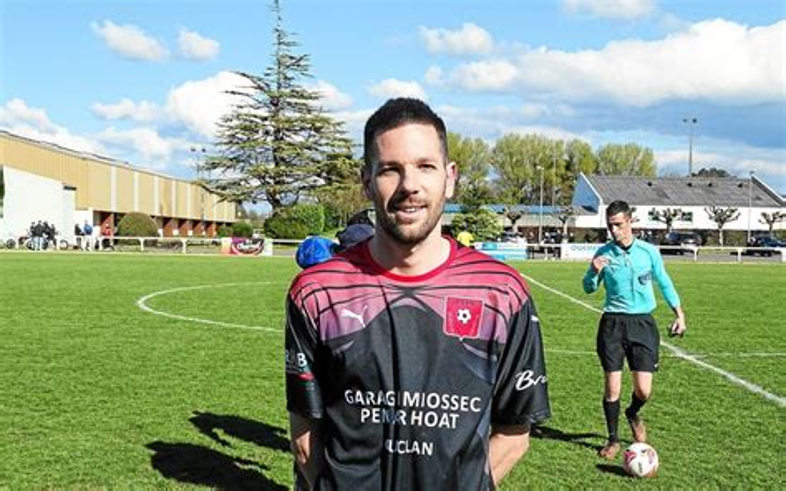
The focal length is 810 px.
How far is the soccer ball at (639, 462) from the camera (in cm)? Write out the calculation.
Edge pixels: (622, 460), (659, 460)
Real span ≈ 29.8 cm
Span in pixels = 659 - 622 = 37 px
Distance = focal length * real span / span in pixels = 810 * 29.8 / 37 = 652.4 cm
